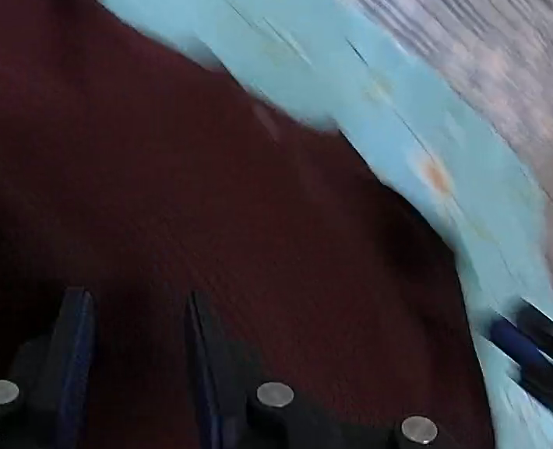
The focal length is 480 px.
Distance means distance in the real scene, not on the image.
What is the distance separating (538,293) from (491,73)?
35.1 cm

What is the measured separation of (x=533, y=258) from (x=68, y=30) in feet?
2.609

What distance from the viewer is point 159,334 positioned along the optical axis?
0.185 m

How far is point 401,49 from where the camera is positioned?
580 mm

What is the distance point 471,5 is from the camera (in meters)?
0.582

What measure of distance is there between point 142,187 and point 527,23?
2.394ft

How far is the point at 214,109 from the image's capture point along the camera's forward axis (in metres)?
0.270

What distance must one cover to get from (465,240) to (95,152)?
0.452m

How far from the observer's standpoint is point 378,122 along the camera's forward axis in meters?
0.491

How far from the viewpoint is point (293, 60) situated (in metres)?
0.407

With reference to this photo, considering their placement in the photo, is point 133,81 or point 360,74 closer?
point 133,81

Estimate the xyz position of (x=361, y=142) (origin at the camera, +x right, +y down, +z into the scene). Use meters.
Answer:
(0.082, -0.075, 0.448)

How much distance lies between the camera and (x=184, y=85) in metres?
0.260

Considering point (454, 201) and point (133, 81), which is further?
point (454, 201)

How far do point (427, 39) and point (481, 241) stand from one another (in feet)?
0.892

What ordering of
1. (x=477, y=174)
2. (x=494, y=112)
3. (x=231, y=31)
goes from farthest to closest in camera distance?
(x=494, y=112) → (x=477, y=174) → (x=231, y=31)

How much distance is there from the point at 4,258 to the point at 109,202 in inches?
2.18

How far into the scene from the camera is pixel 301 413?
7.9 cm

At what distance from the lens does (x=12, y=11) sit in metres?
0.198

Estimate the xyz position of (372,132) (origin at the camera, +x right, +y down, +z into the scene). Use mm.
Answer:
(100, -89, 474)

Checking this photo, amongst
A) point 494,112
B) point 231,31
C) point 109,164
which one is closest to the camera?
point 109,164

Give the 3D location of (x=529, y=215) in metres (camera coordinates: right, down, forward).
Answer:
(0.491, -0.005, 0.830)

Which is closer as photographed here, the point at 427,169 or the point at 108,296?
the point at 108,296
